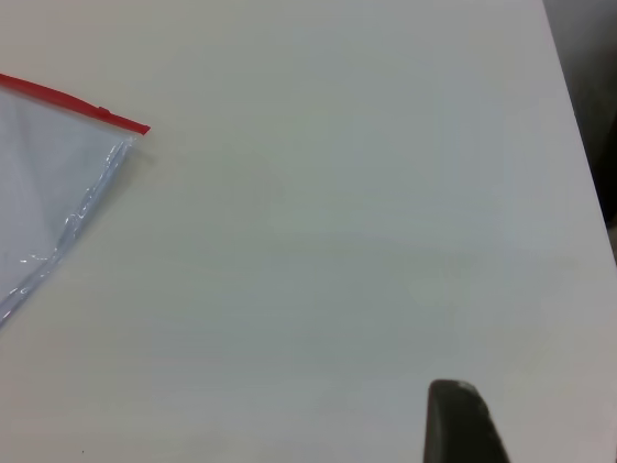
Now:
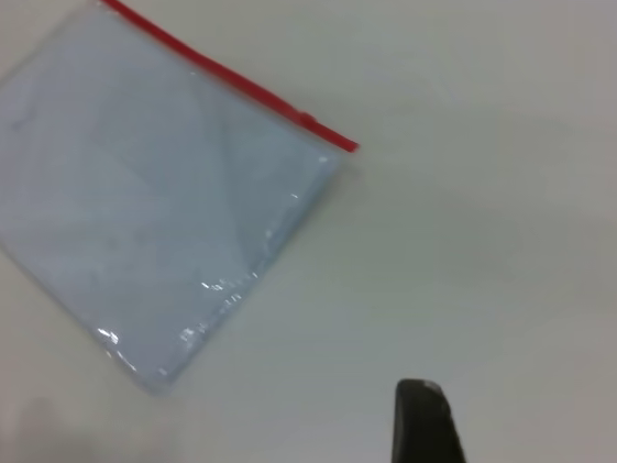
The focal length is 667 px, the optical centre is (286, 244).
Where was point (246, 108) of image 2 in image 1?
[43, 109]
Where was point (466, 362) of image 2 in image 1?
[259, 289]
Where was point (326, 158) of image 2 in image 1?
[120, 142]
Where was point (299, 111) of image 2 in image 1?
[93, 106]
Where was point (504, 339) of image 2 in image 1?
[287, 266]
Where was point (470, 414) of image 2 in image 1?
[265, 328]
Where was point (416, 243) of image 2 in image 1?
[208, 203]
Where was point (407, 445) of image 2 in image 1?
on the gripper
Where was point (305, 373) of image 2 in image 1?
[117, 321]
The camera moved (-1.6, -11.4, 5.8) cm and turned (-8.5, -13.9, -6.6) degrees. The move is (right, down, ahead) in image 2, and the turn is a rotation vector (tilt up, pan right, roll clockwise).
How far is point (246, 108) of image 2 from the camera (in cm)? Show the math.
Same point in image 1: (43, 109)
Lens distortion: small
With the camera's turn undone = (43, 109) rotated by (8.5, 13.9, 6.6) degrees = (230, -6)
Disparity in y = -6 − 108 = -114 px
Pixels from centre = -6 − 244 = -250 px
Depth = (focal length × move down − pixels from centre × move ahead) ÷ disparity = (667 × (-11.4) − (-250) × 5.8) ÷ (-114) = (-7603.8 − (-1450)) ÷ (-114) = -6153.8 ÷ (-114) = 54.0 cm
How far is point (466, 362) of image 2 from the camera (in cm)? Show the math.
Same point in image 1: (259, 289)
Lens distortion: small
With the camera's turn undone = (259, 289) rotated by (8.5, 13.9, 6.6) degrees = (423, 196)
Disparity in y = 196 − 362 = -166 px
Pixels from centre = 196 − 244 = -48 px
Depth = (focal length × move down − pixels from centre × move ahead) ÷ disparity = (667 × (-11.4) − (-48) × 5.8) ÷ (-166) = (-7603.8 − (-278.4)) ÷ (-166) = -7325.4 ÷ (-166) = 44.1 cm
